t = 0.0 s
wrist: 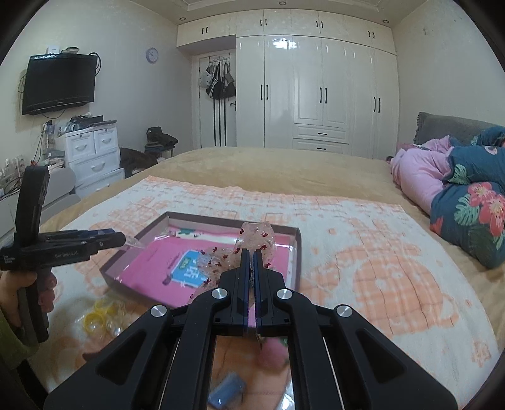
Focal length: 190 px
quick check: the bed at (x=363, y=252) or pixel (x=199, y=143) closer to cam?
The bed at (x=363, y=252).
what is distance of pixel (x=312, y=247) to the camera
36 cm.
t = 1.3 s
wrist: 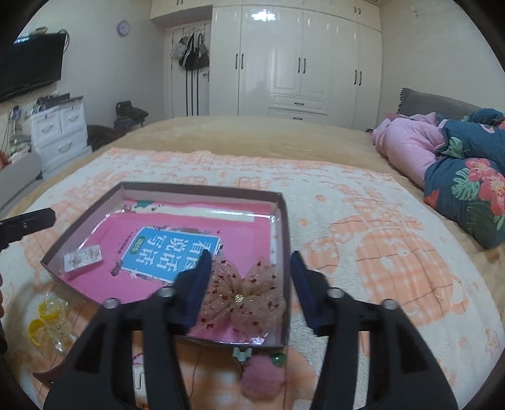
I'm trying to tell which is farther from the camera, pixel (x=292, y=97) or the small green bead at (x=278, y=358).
Pixel (x=292, y=97).
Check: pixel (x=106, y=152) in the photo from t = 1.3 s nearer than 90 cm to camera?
Yes.
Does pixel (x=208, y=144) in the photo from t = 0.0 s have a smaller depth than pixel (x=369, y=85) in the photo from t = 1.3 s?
No.
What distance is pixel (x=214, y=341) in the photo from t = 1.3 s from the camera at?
11 cm.
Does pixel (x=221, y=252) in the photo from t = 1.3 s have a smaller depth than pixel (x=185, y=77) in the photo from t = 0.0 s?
Yes.
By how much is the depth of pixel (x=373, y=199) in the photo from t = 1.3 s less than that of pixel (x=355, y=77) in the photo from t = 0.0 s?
153 cm.
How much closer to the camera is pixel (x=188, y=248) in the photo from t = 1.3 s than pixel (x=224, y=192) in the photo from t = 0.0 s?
39 cm.
